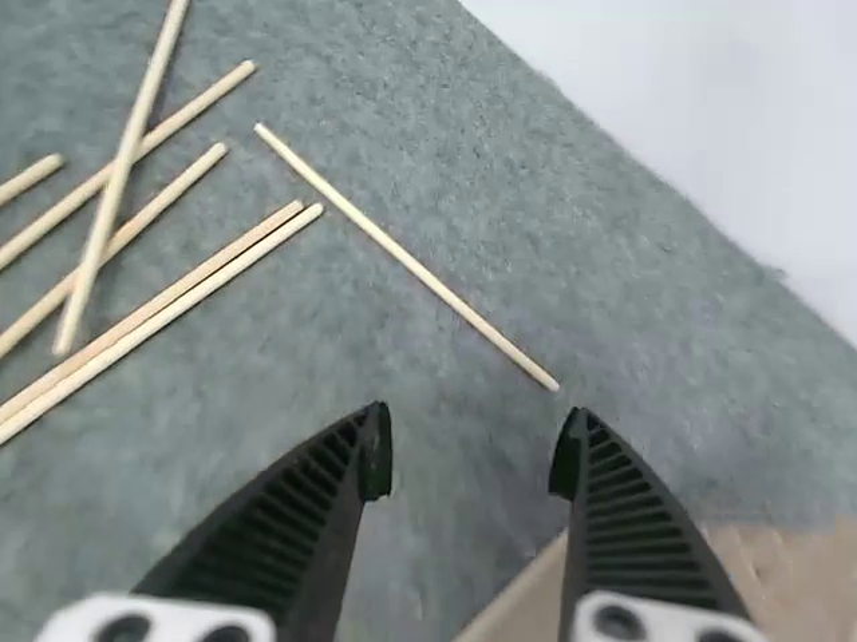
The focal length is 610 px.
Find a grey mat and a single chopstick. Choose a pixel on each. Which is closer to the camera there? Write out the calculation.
Grey mat: pixel (202, 403), depth: about 27.3 cm
Single chopstick: pixel (403, 256), depth: about 32.2 cm
Depths: 27.3 < 32.2
Answer: grey mat
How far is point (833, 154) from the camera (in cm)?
34.4
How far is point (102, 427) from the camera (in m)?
0.258
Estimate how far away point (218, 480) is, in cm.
26.6
